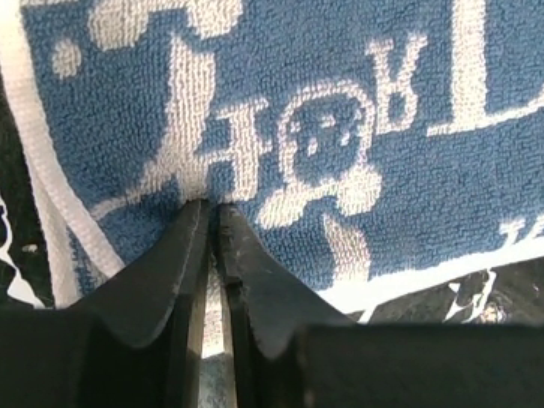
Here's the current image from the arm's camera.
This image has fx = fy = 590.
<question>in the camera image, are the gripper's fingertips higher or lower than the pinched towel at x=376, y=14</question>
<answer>Lower.</answer>
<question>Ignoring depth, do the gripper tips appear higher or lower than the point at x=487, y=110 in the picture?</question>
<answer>Lower.</answer>
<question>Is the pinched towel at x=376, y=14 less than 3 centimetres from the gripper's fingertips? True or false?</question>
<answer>False.</answer>
